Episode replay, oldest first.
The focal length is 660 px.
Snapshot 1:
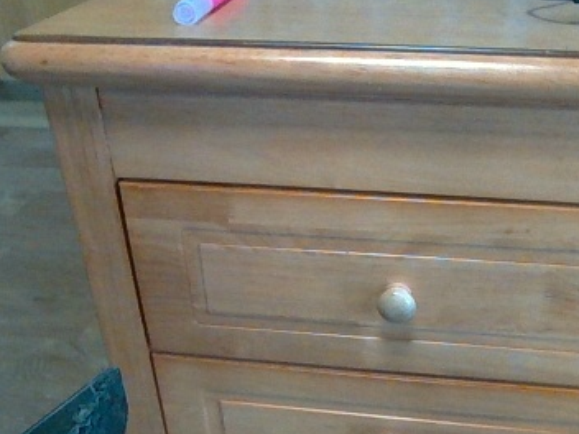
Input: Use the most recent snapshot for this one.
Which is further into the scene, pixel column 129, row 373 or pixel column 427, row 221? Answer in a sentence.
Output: From the camera's viewpoint, the farther of pixel column 129, row 373 and pixel column 427, row 221 is pixel column 129, row 373.
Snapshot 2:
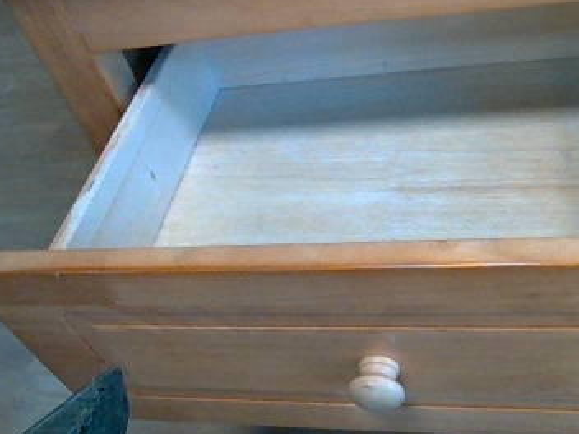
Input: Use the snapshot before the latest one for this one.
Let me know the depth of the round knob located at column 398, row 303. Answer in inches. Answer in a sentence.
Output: In camera coordinates, the round knob located at column 398, row 303 has a depth of 16.6 in.
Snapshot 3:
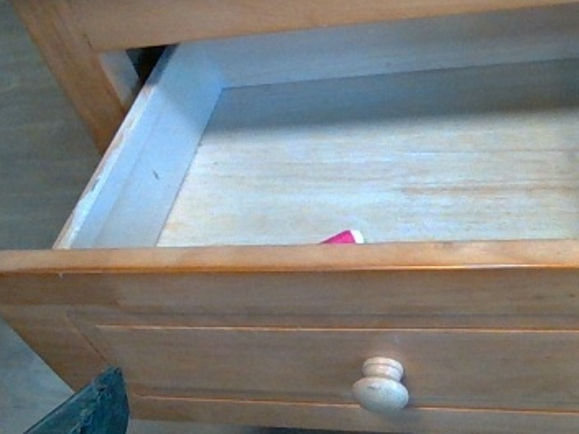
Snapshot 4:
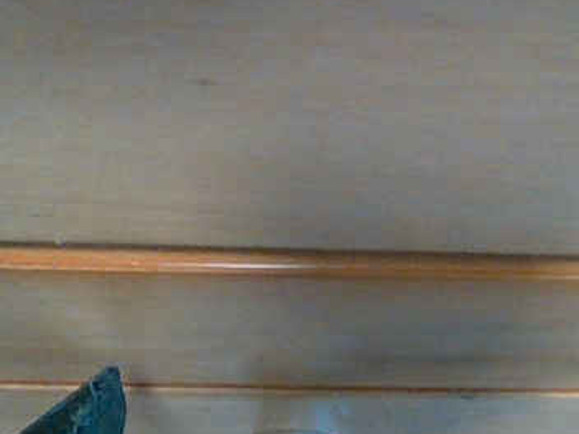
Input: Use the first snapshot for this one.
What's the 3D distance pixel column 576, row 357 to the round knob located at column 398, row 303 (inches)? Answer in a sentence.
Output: The Euclidean distance from pixel column 576, row 357 to the round knob located at column 398, row 303 measures 5.3 in.
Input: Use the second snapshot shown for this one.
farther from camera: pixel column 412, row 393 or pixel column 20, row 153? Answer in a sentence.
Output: For pixel column 412, row 393 versus pixel column 20, row 153, the deeper object is pixel column 20, row 153.
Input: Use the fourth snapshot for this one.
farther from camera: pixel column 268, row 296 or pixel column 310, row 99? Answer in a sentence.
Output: Given pixel column 268, row 296 and pixel column 310, row 99, the farther one from the lens is pixel column 268, row 296.
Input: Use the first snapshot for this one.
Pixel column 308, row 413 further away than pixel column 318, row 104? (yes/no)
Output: Yes.
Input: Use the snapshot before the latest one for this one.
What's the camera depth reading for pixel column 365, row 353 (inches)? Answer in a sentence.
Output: Measured from the camera, pixel column 365, row 353 is 11.4 in away.
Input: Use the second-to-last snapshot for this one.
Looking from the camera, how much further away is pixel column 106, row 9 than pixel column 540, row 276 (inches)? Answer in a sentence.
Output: The depth of pixel column 106, row 9 minus the depth of pixel column 540, row 276 comes out to 6.2 in.
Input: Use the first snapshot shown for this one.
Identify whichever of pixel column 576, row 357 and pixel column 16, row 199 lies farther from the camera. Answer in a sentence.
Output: Out of pixel column 576, row 357 and pixel column 16, row 199, the one further from the camera is pixel column 16, row 199.
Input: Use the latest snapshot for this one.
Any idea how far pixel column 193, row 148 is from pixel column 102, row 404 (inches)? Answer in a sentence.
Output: The Euclidean distance from pixel column 193, row 148 to pixel column 102, row 404 measures 1.7 in.
